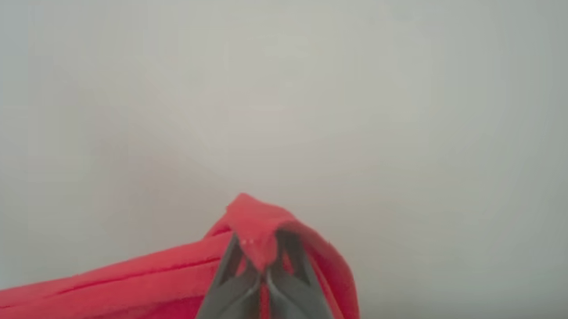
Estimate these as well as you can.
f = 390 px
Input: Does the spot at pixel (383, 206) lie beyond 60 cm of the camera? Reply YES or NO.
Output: NO
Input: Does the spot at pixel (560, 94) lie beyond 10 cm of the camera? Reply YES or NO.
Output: YES
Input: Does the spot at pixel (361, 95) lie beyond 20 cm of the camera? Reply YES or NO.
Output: YES
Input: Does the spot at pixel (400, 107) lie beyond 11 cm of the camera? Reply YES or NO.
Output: YES
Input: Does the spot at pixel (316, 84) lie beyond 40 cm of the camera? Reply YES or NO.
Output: NO
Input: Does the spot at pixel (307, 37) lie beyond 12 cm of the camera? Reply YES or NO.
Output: YES
